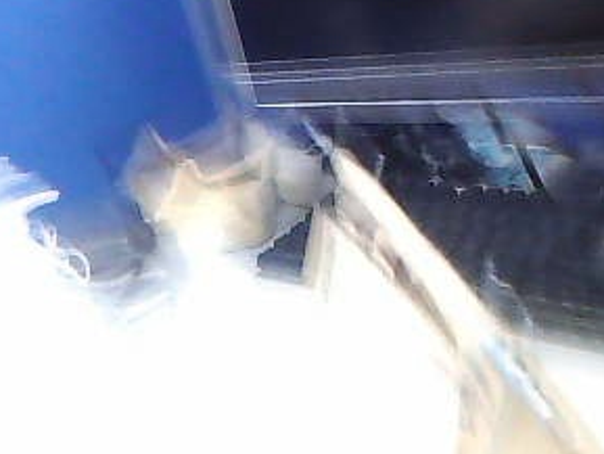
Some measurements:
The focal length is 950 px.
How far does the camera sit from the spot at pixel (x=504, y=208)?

About 61.9 centimeters

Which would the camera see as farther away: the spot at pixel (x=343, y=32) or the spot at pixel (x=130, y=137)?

The spot at pixel (x=130, y=137)

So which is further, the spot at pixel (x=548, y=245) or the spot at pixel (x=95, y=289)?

The spot at pixel (x=95, y=289)

